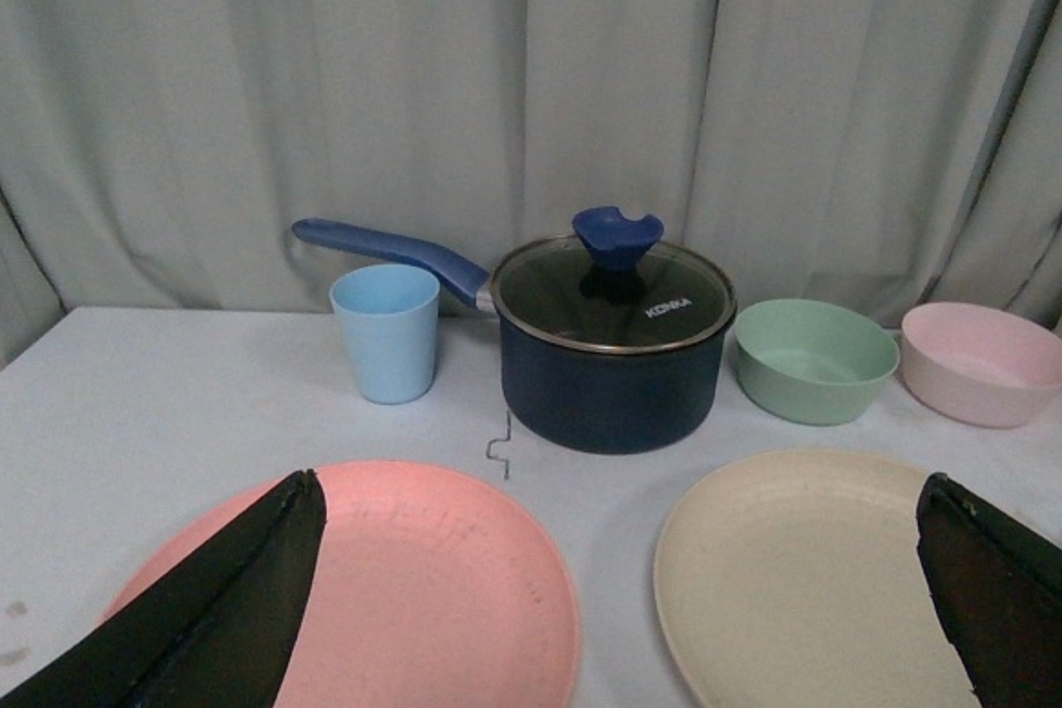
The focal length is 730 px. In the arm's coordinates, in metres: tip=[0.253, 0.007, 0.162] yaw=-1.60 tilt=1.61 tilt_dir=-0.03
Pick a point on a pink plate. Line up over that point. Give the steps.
Pink plate: pixel (424, 615)
Going straight down, the gripper lands: below the image
Offset right in the image ~ -0.061 m
Offset up in the image ~ 0.190 m
Image right, in the arm's axes = (cos(yaw), sin(yaw)) = (cos(-1.60), sin(-1.60)) = (-0.029, -1.000)
Image up, in the arm's axes = (-sin(yaw), cos(yaw)) = (1.000, -0.029)
Move = offset right * image right + offset up * image up = -0.061 * (-0.029, -1.000) + 0.190 * (1.000, -0.029) = (0.192, 0.055) m
New position = tip + move = (0.253, 0.007) + (0.192, 0.055) = (0.445, 0.062) m
Distance to move = sqrt(0.192**2 + 0.055**2) = 0.200 m
Lined up already (within 0.02 m)? 0.200 >= 0.02, so no
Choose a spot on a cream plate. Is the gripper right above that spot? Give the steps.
Cream plate: pixel (803, 597)
Going straight down, the gripper lands: below the image
Offset right in the image ~ 0.142 m
Offset up in the image ~ 0.198 m
Image right, in the arm's axes = (cos(yaw), sin(yaw)) = (cos(-1.60), sin(-1.60)) = (-0.029, -1.000)
Image up, in the arm's axes = (-sin(yaw), cos(yaw)) = (1.000, -0.029)
Move = offset right * image right + offset up * image up = 0.142 * (-0.029, -1.000) + 0.198 * (1.000, -0.029) = (0.194, -0.148) m
New position = tip + move = (0.253, 0.007) + (0.194, -0.148) = (0.447, -0.141) m
Distance to move = sqrt(0.194**2 + (-0.148)**2) = 0.244 m
Lined up (within 0.02 m)? 0.244 >= 0.02, so no
